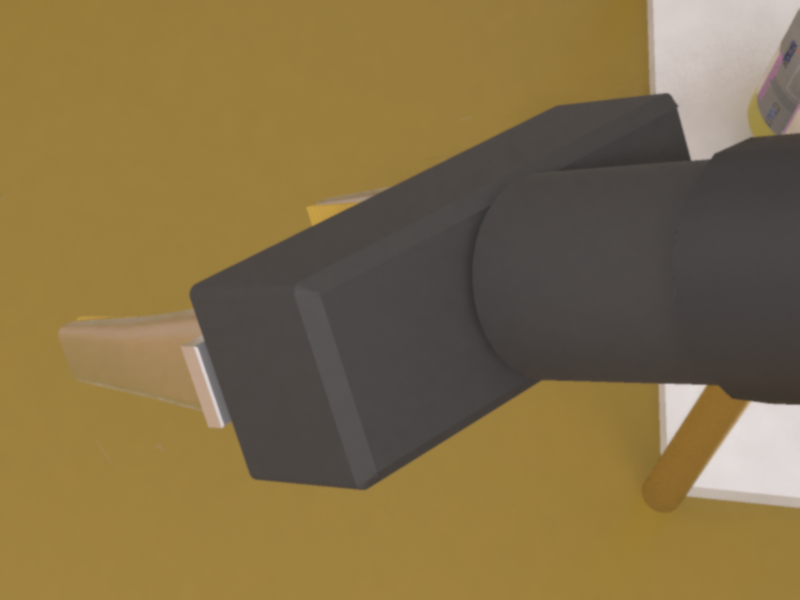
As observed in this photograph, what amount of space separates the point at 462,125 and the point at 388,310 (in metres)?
0.55

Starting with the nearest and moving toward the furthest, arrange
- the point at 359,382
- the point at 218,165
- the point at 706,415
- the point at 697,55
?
the point at 359,382 → the point at 706,415 → the point at 218,165 → the point at 697,55

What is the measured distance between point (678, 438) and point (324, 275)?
0.45 metres

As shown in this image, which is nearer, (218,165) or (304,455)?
(304,455)

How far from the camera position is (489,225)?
0.43 metres

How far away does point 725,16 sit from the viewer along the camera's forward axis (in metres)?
1.01

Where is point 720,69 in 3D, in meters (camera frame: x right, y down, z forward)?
(0.160, -0.115, 0.989)

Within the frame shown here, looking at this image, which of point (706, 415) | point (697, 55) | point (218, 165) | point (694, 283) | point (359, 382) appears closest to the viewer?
point (694, 283)

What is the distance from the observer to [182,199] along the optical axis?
915 millimetres

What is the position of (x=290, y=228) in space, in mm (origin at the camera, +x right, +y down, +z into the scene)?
(-51, -33, 917)

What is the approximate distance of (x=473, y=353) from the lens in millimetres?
430

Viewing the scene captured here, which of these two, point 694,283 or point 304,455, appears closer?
point 694,283

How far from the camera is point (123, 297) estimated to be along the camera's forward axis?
0.89 meters

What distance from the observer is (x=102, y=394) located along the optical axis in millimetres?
860

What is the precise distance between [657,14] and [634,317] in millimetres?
630

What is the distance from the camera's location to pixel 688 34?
99.7 cm

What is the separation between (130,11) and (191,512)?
0.27 m

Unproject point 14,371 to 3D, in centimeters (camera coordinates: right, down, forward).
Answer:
(-16.7, 3.1, 85.9)

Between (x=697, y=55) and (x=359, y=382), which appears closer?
(x=359, y=382)

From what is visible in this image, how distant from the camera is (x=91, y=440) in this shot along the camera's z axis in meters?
0.85

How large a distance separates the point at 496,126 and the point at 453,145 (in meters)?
0.03

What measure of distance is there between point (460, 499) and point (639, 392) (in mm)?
103

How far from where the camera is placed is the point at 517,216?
1.381ft
